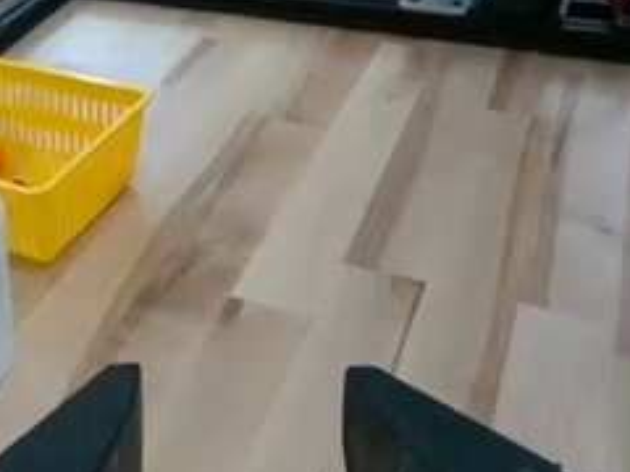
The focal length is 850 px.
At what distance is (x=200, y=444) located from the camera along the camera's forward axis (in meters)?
0.348

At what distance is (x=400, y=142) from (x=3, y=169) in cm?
24.6

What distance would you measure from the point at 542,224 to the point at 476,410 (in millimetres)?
143

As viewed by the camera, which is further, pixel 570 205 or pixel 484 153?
pixel 484 153

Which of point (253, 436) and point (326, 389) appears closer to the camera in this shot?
point (253, 436)

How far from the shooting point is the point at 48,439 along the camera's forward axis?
7.8 centimetres

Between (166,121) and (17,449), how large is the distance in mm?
496

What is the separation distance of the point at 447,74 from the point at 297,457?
35.2 cm

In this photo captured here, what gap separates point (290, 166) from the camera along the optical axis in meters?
0.518

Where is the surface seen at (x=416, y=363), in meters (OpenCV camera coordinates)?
(0.043, 0.057, 0.394)

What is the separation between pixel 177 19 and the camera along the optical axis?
682 mm

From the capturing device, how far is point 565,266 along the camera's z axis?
1.490ft

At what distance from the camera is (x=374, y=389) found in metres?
0.100

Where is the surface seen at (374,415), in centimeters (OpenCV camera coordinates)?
(0.6, 1.9, 9.4)

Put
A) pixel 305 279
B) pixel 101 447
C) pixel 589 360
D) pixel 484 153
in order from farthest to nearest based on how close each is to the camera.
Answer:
pixel 484 153 → pixel 305 279 → pixel 589 360 → pixel 101 447

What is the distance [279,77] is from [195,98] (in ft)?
0.213

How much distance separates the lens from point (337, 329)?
0.408 meters

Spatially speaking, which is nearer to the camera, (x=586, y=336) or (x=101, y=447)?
(x=101, y=447)

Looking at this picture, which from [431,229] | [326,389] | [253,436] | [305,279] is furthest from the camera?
[431,229]

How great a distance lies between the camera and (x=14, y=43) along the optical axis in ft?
2.108

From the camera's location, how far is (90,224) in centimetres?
46.3

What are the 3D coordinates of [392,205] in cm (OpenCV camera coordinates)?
(4.0, -1.7, 48.9)

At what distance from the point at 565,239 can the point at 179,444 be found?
0.776 feet
